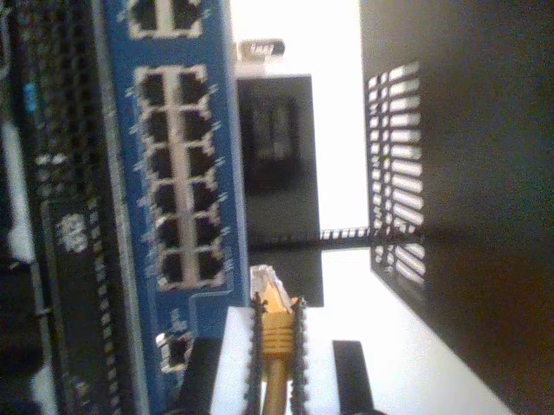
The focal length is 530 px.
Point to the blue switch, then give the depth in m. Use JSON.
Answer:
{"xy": [186, 172], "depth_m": 0.203}

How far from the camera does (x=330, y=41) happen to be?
700 millimetres

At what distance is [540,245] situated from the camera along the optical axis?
0.899 feet

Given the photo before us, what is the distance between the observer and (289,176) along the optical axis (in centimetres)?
80.1

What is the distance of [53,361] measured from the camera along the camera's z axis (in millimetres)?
196

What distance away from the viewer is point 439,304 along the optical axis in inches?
16.65

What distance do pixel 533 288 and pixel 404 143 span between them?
0.739 ft

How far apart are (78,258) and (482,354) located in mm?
269

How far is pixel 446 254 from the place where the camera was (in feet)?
1.309

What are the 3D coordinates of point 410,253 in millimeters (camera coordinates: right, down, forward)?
(118, 45, 489)

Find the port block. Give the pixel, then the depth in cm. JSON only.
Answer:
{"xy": [181, 203], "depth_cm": 20.4}

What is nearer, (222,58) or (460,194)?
(222,58)

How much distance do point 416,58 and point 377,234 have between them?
22.9 centimetres

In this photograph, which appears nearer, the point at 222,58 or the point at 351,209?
the point at 222,58

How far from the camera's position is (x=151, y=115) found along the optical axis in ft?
0.652

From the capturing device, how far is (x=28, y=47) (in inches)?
7.26

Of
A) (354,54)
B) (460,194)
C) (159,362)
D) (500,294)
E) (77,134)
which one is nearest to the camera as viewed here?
(77,134)

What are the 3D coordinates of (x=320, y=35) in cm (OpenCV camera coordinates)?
(4.9, -22.5, 69.8)

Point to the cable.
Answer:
(278, 333)

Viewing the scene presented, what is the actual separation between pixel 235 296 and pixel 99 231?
58mm
